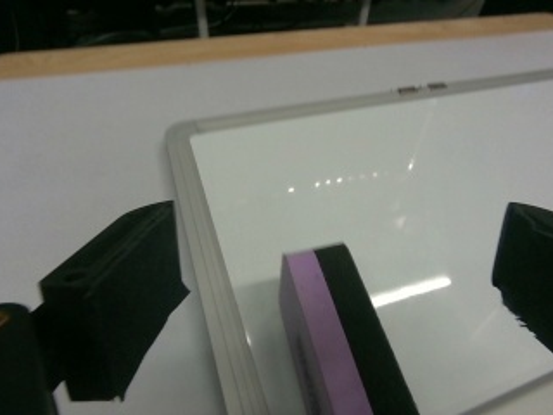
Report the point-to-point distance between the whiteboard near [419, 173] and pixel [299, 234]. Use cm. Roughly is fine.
11cm

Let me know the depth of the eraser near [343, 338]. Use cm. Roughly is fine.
13cm

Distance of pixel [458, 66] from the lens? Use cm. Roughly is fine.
40cm

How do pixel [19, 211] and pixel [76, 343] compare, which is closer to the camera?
Pixel [76, 343]

